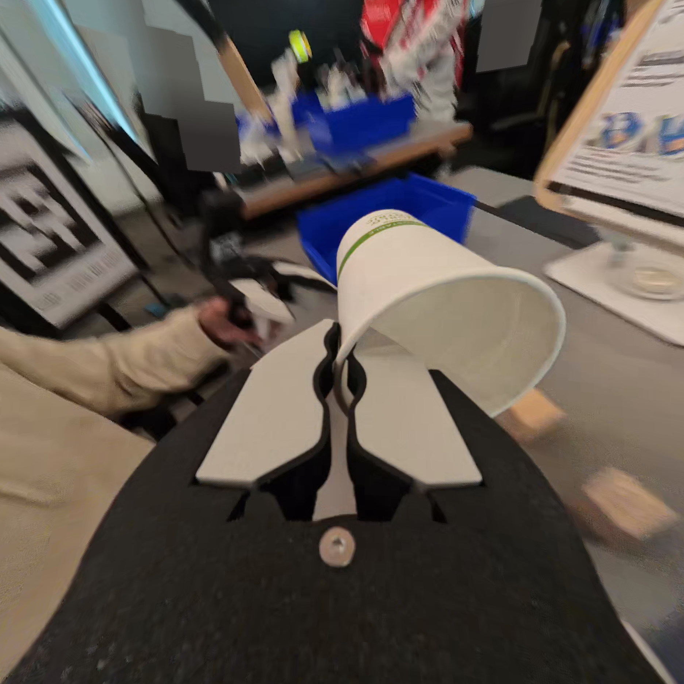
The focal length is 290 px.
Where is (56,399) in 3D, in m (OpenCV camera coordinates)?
(-0.328, 0.066, 0.336)

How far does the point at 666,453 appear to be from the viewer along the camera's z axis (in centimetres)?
28.8

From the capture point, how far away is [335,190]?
87.0 cm

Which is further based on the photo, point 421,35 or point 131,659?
point 421,35

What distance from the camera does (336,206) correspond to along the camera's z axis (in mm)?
642

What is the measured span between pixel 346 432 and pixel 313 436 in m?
0.309

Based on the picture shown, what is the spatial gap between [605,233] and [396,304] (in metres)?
0.534

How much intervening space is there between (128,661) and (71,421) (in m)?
0.414

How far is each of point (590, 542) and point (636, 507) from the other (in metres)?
0.050

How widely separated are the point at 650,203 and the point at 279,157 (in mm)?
852

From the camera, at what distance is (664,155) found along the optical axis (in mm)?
319

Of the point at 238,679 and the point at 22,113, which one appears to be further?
the point at 22,113

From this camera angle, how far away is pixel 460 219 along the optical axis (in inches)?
21.18

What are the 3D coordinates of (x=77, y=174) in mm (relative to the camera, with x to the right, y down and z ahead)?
(-481, -304, 533)

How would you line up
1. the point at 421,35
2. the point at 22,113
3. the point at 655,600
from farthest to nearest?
the point at 421,35
the point at 22,113
the point at 655,600

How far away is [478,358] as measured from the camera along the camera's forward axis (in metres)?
0.143

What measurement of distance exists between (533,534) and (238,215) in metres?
0.381

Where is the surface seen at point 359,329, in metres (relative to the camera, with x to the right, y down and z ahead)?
(0.006, -0.004, 0.097)

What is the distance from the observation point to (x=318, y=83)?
2.879 meters

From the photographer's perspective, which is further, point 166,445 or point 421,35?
point 421,35

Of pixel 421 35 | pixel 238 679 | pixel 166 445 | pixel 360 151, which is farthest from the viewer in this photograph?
pixel 421 35

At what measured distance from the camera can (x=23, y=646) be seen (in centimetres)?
22.1

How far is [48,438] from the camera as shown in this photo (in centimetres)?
30.6
